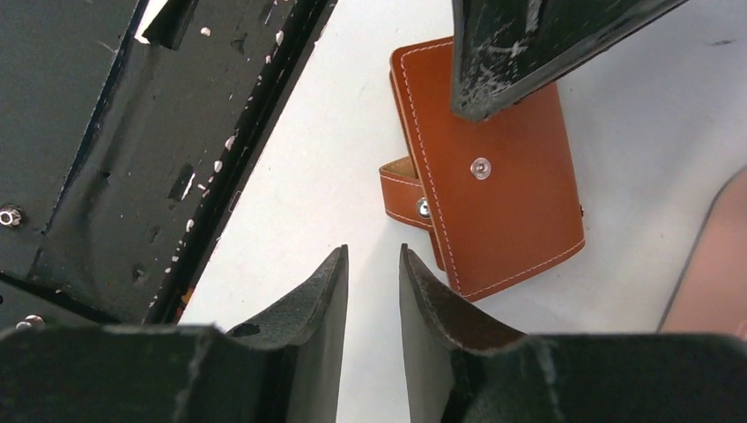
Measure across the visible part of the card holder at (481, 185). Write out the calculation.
Real size ≈ 8.3 cm
Edge pixels: (381, 184), (569, 148)
Size in pixels = √((569 - 381)² + (184 - 148)²) = 191 px
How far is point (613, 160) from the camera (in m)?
0.189
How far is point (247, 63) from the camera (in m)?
0.174
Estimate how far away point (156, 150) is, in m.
0.180
